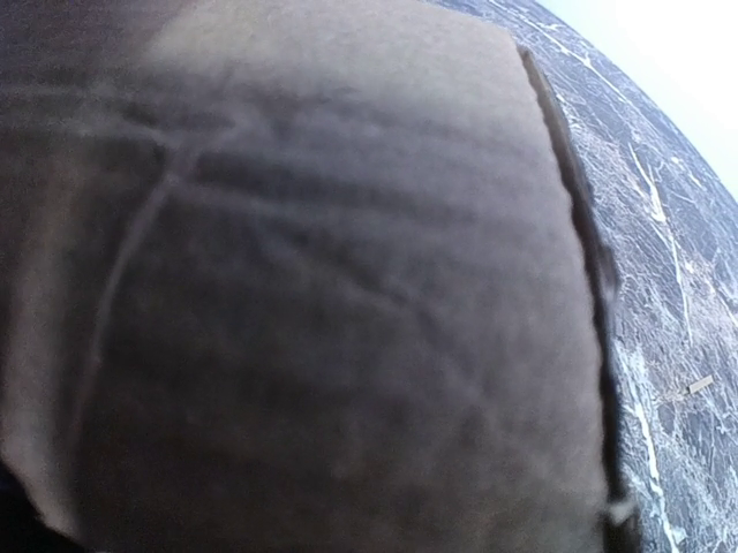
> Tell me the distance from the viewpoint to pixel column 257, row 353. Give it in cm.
Roughly 11.1 centimeters.
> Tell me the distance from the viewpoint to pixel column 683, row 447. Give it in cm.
Roughly 13.6 centimeters.
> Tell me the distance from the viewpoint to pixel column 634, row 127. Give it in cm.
Roughly 27.5 centimeters.
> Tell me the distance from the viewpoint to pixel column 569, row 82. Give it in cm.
Roughly 27.7 centimeters.
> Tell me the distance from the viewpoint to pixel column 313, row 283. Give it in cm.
Roughly 12.5 centimeters.
